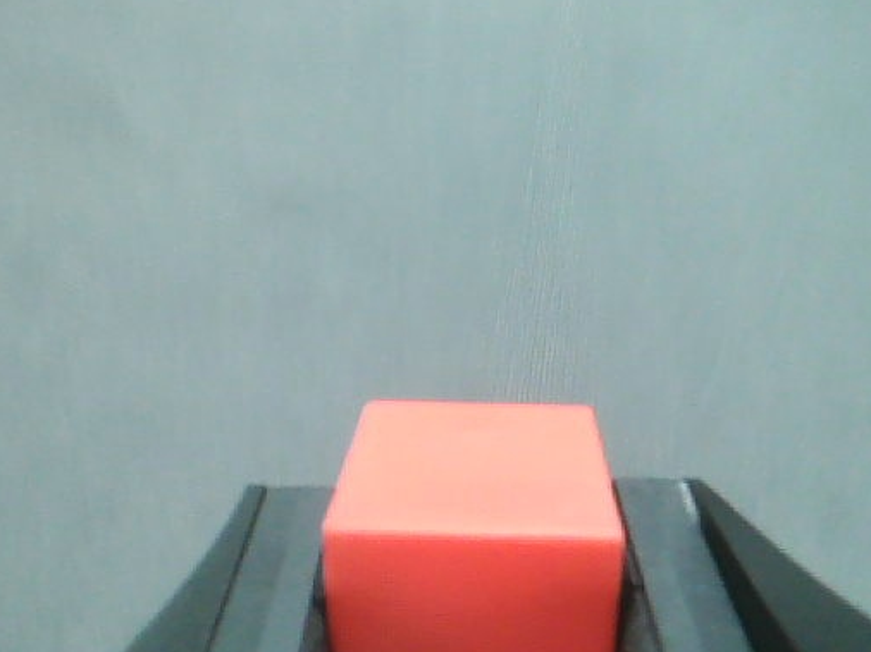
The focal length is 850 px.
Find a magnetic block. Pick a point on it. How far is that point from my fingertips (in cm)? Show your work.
Where the fingertips would meet: pixel (467, 517), depth ~ 12.0 cm
Magnetic block: pixel (472, 527), depth ~ 9.4 cm
Ahead = object depth - fingertip depth = 9.4 - 12.0 = -2.6 cm
Right of the fingertips ~ 0.1 cm
Down from the fingertips ~ -0.5 cm
Straight-line distance = sqrt(ahead**2 + right**2 + down**2) = sqrt((-2.6)**2 + 0.1**2 + (-0.5)**2) = 2.6 cm
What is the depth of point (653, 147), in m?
0.56
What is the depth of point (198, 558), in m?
0.32
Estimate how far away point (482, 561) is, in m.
0.09
